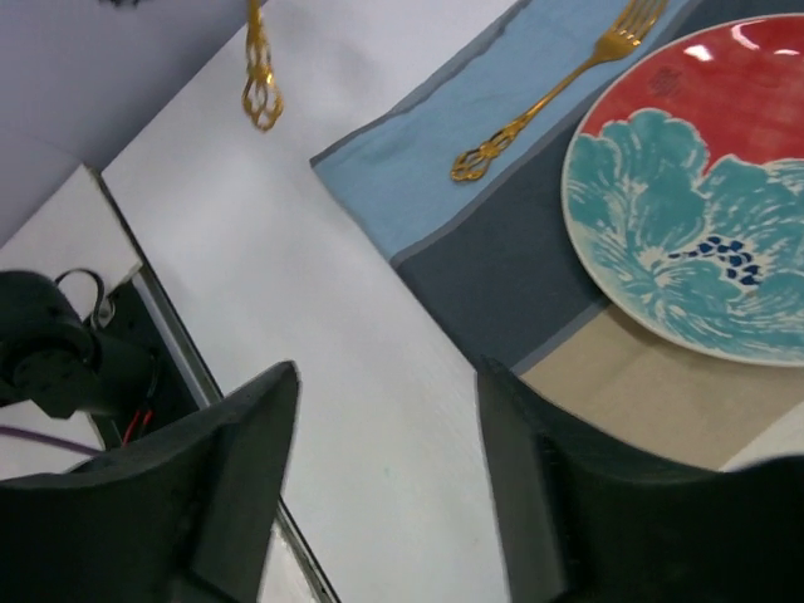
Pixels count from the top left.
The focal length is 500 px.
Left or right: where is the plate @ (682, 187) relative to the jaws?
right
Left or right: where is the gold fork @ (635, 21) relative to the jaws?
right
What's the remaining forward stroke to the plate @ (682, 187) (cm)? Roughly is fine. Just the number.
16
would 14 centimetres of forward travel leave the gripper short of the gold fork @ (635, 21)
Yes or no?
Yes
